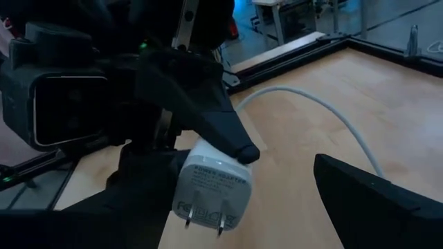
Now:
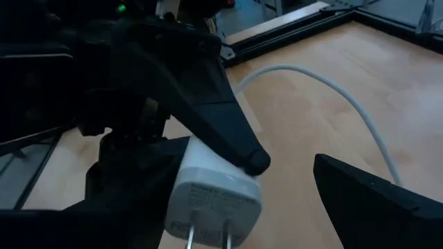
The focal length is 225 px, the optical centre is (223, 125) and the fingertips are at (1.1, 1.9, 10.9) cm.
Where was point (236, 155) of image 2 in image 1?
[231, 147]
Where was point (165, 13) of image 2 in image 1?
[178, 45]
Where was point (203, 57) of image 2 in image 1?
[208, 78]
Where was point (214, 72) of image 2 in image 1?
[216, 89]
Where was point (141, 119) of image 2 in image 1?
[156, 131]
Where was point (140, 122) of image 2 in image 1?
[155, 133]
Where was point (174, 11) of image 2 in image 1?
[186, 43]
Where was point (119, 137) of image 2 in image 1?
[137, 147]
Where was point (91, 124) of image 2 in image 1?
[115, 134]
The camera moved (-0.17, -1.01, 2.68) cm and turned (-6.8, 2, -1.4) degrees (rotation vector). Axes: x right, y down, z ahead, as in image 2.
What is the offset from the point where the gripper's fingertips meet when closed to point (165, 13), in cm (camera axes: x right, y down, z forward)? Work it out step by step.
In image 1: (178, 45)
Lens distortion: small
Corrected for the turn = (178, 45) rotated by (6.8, -2, 1.4) degrees = (170, 11)
Shift in x = 170 - 165 = 5 px, too small to triangulate
Estimated depth: about 11.1 cm
Right of the camera = (x - centre x) * depth / focal length = (165 - 223) * 11.1 / 225 = -2.9 cm
Down from the camera = (y - centre y) * depth / focal length = (13 - 125) * 11.1 / 225 = -5.5 cm
From the fingertips = (right, down, depth) - fingertips = (-2.9, -5.5, 11.1) - (1.1, 1.9, 10.9) = (-4.0, -7.4, 0.2) cm
Between the fingers? no
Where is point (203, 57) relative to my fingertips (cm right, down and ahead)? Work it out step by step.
In image 1: (208, 78)
Lens distortion: small
Corrected for the turn = (208, 78) rotated by (6.8, -2, 1.4) degrees = (201, 49)
Shift in y = 49 - 57 = -8 px, too small to triangulate
Estimated depth: about 11.8 cm
Right of the camera = (x - centre x) * depth / focal length = (203 - 223) * 11.8 / 225 = -1.0 cm
Down from the camera = (y - centre y) * depth / focal length = (57 - 125) * 11.8 / 225 = -3.6 cm
From the fingertips = (right, down, depth) - fingertips = (-1.0, -3.6, 11.8) - (1.1, 1.9, 10.9) = (-2.1, -5.5, 0.9) cm
Between the fingers? no
